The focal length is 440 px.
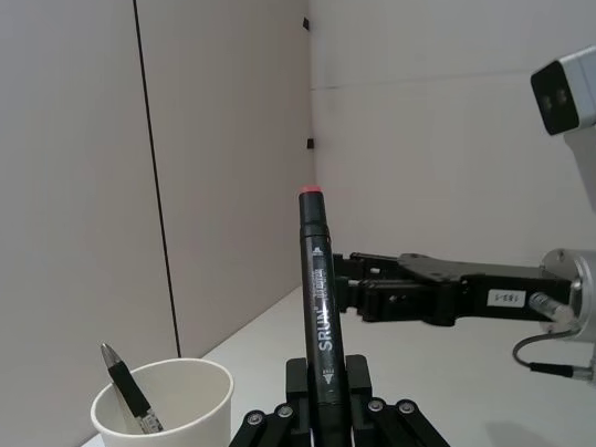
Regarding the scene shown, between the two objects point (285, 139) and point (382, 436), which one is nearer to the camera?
point (382, 436)

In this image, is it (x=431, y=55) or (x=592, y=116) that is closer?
(x=592, y=116)

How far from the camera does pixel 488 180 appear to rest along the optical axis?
2.342 ft

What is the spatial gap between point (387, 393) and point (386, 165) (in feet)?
1.406

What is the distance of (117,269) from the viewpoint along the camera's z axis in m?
0.429

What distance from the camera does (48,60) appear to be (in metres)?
0.360

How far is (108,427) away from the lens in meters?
0.265

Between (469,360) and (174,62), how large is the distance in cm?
51.3

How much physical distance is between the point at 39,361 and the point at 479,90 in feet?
2.255

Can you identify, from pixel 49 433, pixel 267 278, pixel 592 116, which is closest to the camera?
pixel 592 116

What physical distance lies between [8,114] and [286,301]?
0.478 metres

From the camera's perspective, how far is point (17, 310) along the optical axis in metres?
0.345

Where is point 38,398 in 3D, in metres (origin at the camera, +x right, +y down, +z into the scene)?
(-0.215, 0.145, 0.362)

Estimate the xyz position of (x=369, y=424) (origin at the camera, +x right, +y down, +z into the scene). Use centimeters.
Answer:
(2.4, 6.6, 14.1)

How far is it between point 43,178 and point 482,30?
0.645m

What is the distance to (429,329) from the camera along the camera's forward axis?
656 mm

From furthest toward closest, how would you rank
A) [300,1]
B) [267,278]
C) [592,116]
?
1. [300,1]
2. [267,278]
3. [592,116]

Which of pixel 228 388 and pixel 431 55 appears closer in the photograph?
pixel 228 388

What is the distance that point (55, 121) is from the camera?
36.7cm

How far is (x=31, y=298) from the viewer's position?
1.162ft

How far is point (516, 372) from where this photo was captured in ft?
1.734

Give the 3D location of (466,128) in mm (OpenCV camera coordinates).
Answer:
(278, -156, 712)

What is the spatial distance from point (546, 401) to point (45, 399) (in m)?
0.501
